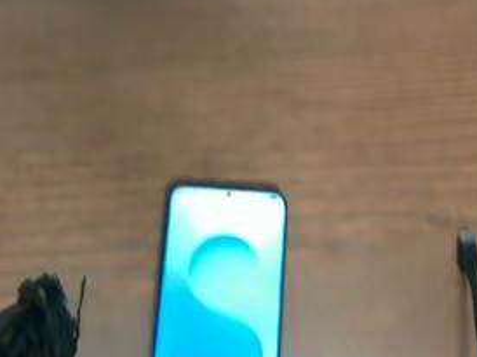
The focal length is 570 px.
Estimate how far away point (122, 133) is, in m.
0.359
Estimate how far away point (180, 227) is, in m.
0.347
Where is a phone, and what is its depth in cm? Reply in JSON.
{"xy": [221, 286], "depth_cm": 34.2}
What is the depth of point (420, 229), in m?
0.392
